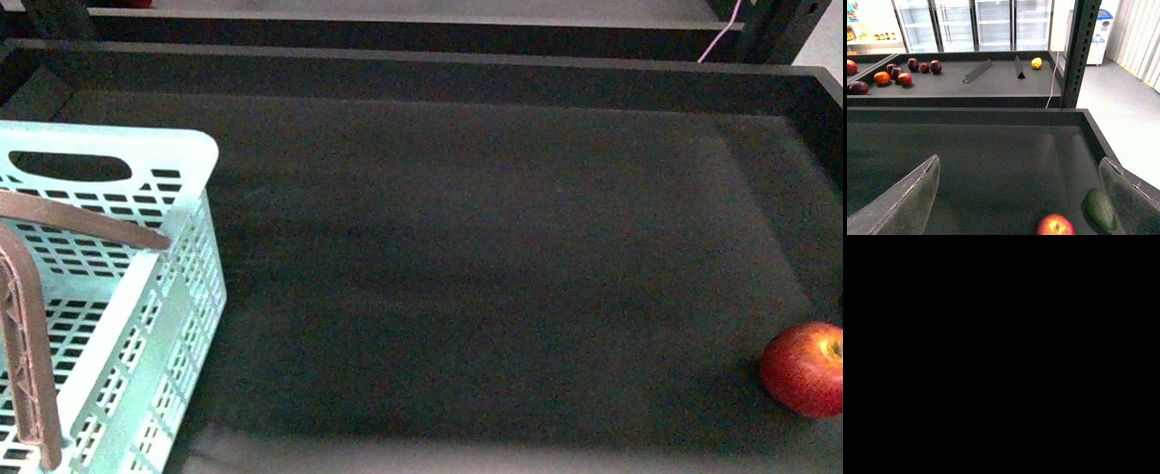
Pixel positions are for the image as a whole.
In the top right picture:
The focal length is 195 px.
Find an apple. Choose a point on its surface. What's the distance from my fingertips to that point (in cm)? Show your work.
Where the fingertips would meet: pixel (1019, 163), depth ≈ 10.0 cm
Apple: pixel (1055, 226), depth ≈ 40.5 cm
Ahead = object depth - fingertip depth = 40.5 - 10.0 = 30.5 cm
Right of the fingertips ≈ 10.2 cm
Down from the fingertips ≈ 20.2 cm
Total distance = √(ahead² + right² + down²) = √(30.5² + 10.2² + 20.2²) = 38.0 cm
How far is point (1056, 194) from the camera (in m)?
0.525
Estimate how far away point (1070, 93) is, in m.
0.749
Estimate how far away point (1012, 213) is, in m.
0.482
